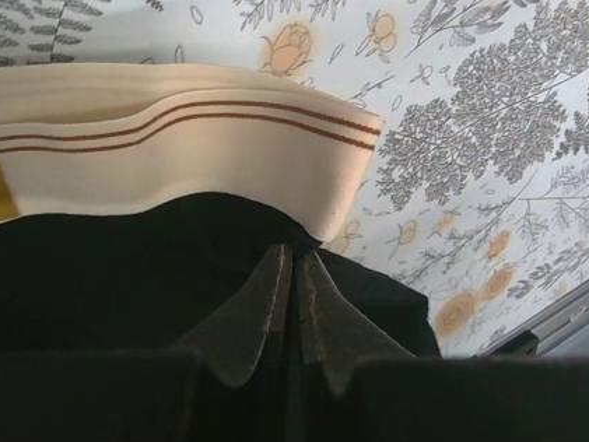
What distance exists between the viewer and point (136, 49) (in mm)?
172

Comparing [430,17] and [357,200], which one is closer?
[430,17]

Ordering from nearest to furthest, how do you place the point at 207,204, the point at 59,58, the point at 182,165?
1. the point at 59,58
2. the point at 182,165
3. the point at 207,204

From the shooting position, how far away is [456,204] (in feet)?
1.014

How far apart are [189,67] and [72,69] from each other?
3.5 cm

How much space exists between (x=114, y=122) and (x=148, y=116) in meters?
0.011

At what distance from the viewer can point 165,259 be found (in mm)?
209

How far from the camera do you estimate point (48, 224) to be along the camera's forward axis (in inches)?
7.24

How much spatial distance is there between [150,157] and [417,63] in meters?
0.128

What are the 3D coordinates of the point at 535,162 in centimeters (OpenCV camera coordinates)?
(14.7, -3.6, 33.2)

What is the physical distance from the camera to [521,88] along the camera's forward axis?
0.944 feet

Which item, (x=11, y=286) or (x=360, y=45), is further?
(x=360, y=45)

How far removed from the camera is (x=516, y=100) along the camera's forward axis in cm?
29.1

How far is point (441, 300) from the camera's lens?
0.354m

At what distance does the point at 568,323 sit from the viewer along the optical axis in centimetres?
49.8

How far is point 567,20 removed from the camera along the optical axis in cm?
27.9

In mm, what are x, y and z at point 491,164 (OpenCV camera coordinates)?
(112, -32, 308)

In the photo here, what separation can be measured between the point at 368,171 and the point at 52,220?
139mm

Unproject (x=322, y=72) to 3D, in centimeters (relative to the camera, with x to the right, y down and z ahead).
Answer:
(1.1, -5.9, 21.4)

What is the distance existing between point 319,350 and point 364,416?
4.9 centimetres

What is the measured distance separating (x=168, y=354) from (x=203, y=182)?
0.520 feet

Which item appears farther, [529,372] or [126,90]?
[126,90]

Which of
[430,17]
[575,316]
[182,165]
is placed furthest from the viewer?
[575,316]
